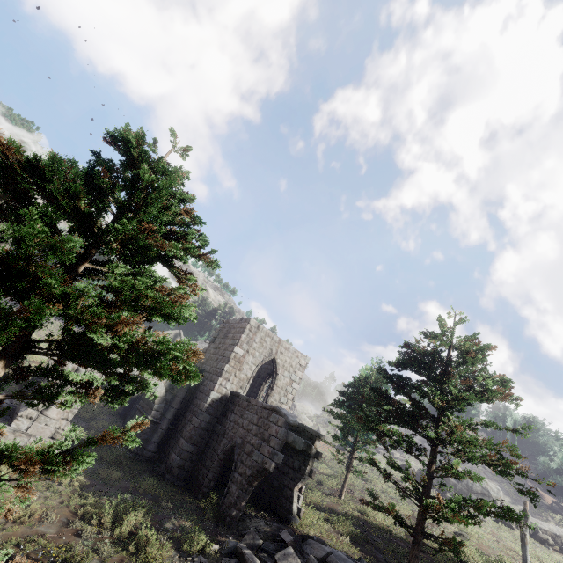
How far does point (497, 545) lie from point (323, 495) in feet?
55.1

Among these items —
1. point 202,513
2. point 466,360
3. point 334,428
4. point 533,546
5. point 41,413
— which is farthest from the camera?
point 334,428

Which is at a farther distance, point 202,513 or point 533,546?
point 533,546

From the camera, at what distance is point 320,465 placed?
26172mm

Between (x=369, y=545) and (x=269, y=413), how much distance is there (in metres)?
7.99

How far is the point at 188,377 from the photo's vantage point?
4.70m

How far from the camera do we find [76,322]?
11.3ft

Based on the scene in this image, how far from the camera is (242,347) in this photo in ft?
59.7

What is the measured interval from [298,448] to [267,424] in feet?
5.87

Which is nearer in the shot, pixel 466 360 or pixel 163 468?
pixel 466 360

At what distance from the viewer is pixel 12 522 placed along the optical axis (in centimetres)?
847

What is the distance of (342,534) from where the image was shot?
13.6 meters

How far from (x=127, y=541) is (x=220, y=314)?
4621 centimetres

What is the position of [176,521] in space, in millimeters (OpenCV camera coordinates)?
(-4108, 9367, 11000)

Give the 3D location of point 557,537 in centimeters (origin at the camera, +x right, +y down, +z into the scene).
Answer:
(3184, 2950, 3250)

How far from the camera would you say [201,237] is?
7219 mm

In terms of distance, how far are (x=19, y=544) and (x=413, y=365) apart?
14.2 m

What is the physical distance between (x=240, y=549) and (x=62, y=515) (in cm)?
612

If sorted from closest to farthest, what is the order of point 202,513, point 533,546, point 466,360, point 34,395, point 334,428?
point 34,395 → point 466,360 → point 202,513 → point 533,546 → point 334,428

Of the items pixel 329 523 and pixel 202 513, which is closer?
pixel 202 513

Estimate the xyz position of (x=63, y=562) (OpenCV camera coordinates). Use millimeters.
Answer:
(-5792, 7477, 7488)

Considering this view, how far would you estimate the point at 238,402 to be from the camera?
52.8ft

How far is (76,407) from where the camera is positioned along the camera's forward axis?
578 inches
